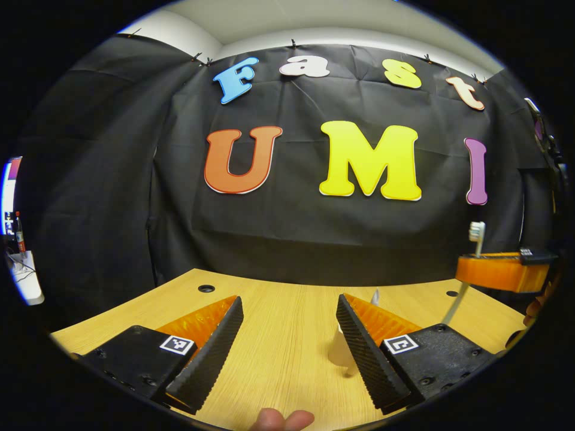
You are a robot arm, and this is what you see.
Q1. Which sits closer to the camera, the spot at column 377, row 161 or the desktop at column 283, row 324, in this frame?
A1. the desktop at column 283, row 324

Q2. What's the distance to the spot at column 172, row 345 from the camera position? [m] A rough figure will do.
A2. 0.06 m

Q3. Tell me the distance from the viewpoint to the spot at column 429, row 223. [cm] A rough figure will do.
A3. 52 cm

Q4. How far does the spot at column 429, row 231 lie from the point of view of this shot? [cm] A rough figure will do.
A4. 52 cm

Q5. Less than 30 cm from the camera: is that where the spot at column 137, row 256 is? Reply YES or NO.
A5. NO

